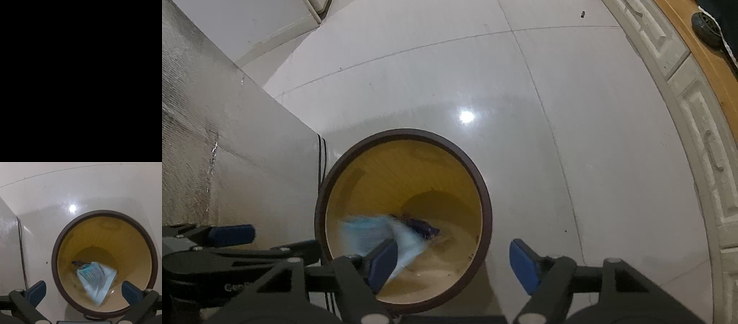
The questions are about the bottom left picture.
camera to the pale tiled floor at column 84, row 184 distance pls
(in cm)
65.1 centimetres.
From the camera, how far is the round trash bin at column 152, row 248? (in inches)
It's about 12.2 inches away.
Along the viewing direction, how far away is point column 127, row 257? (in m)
It's 0.443 metres away.
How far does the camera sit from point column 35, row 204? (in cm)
About 61.4 centimetres from the camera.
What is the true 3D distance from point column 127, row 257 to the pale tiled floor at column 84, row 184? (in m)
Around 0.418 metres, point to point.
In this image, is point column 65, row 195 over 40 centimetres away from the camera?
Yes.
